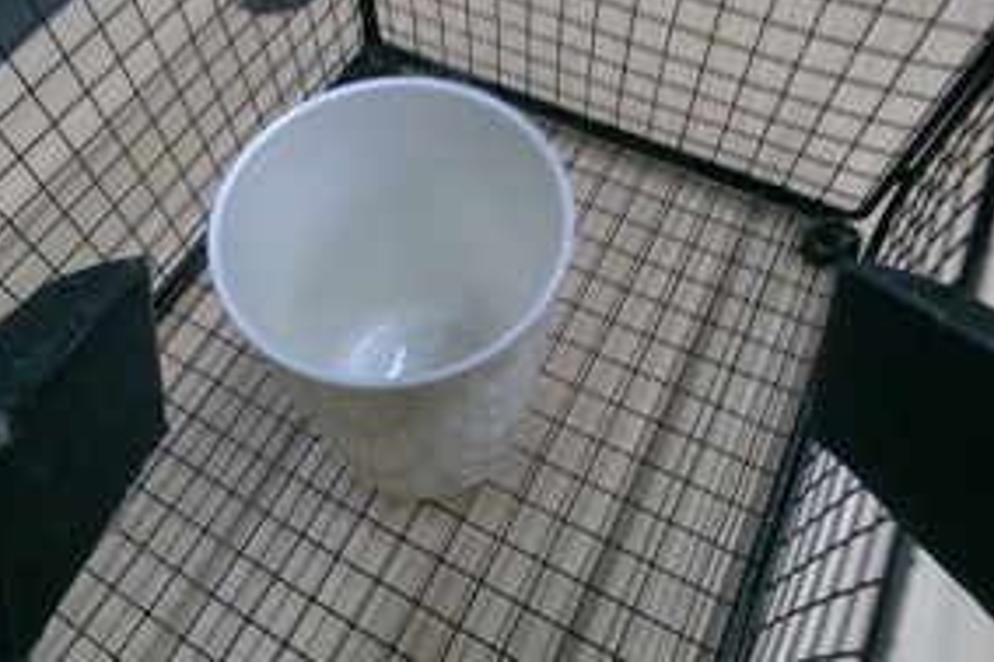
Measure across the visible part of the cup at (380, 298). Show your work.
Real size ≈ 6.9 cm
Endpoints: (281, 378), (557, 157)
Size in the image = √((557 - 281)² + (378 - 157)²) = 354 px
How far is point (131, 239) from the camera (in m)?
0.285
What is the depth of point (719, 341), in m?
0.247
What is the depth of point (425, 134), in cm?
18.1
